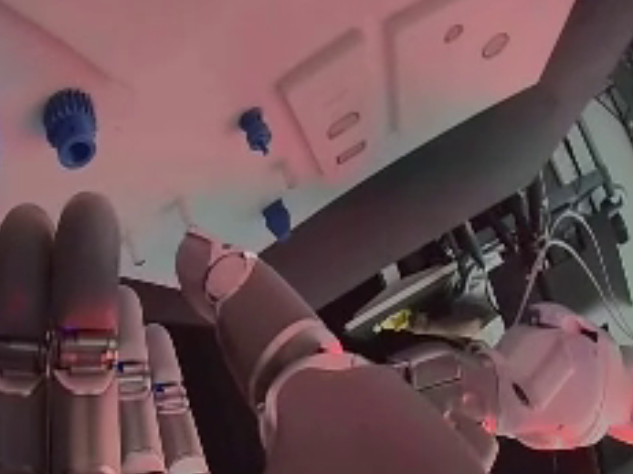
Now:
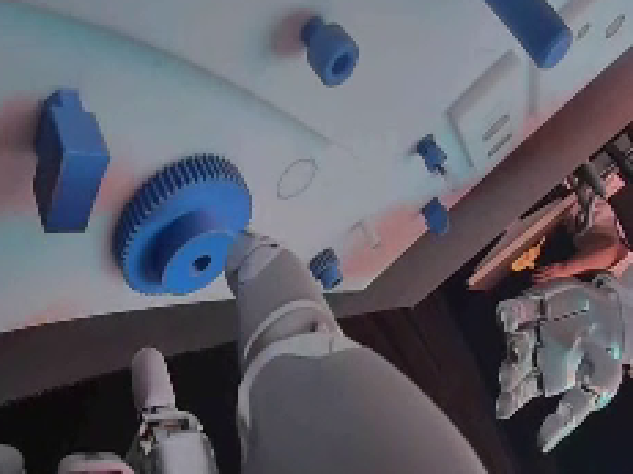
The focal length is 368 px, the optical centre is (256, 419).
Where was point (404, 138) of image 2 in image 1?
[218, 103]
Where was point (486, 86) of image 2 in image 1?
[325, 61]
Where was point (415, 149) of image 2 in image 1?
[237, 122]
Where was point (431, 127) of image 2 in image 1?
[257, 99]
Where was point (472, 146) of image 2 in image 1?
[315, 140]
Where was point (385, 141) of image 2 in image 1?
[190, 98]
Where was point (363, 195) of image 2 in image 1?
[171, 165]
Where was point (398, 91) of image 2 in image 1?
[191, 24]
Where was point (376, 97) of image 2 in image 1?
[154, 20]
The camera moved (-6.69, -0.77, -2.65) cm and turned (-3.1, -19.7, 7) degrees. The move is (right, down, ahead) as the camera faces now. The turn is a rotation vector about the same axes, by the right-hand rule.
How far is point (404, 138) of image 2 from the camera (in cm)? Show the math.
Match in image 1: (218, 103)
Lens distortion: too large to triangulate
Depth by eye ≈ 18.1 cm
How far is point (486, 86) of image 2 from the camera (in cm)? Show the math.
Match in image 1: (325, 61)
Lens distortion: too large to triangulate
Depth by eye ≈ 15.5 cm
